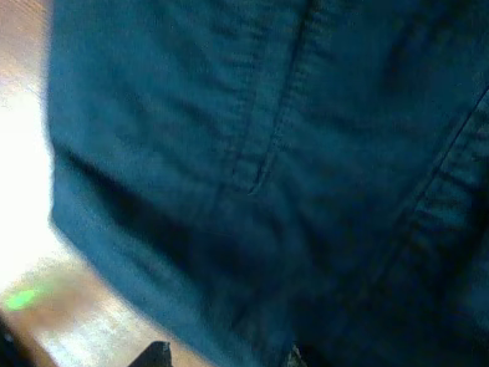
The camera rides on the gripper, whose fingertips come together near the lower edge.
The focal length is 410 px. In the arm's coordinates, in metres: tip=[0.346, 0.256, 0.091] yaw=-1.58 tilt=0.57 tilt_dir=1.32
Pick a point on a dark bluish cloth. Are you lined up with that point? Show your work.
Dark bluish cloth: pixel (341, 177)
Where the gripper would land: (349, 241)
Gap right in the image ≈ -0.005 m
Gap up in the image ≈ 0.028 m
Image right, in the arm's axes = (cos(yaw), sin(yaw)) = (cos(-1.58), sin(-1.58)) = (-0.009, -1.000)
Image up, in the arm's axes = (-sin(yaw), cos(yaw)) = (1.000, -0.009)
Move = gap right · image right + gap up · image up = -0.005 · (-0.009, -1.000) + 0.028 · (1.000, -0.009) = (0.028, 0.005) m
Target = tip + move = (0.346, 0.256) + (0.028, 0.005) = (0.374, 0.261) m
Distance to move = √(0.028² + 0.005²) = 0.028 m
Lined up (within 0.02 m)? 0.028 ≥ 0.02, so no
